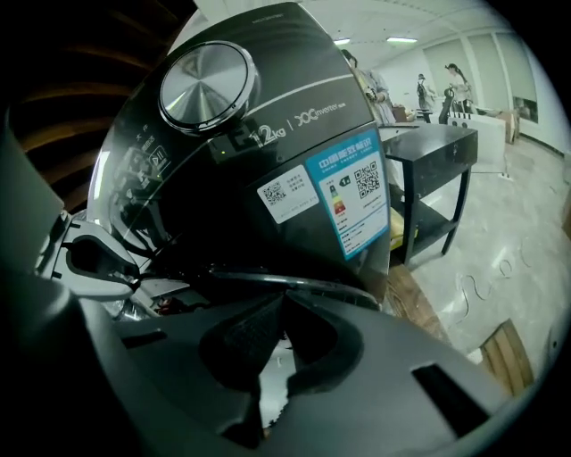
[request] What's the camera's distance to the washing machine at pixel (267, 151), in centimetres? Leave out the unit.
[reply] 8.3
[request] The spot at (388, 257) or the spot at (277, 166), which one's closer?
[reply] spot at (277, 166)
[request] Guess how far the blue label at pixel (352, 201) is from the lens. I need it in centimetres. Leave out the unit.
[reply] 10.8
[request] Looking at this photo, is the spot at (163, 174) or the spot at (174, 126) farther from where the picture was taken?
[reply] spot at (163, 174)
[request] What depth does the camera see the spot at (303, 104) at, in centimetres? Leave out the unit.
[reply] 7.1
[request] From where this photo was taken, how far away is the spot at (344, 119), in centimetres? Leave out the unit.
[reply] 7.7
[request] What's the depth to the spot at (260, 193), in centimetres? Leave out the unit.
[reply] 9.6
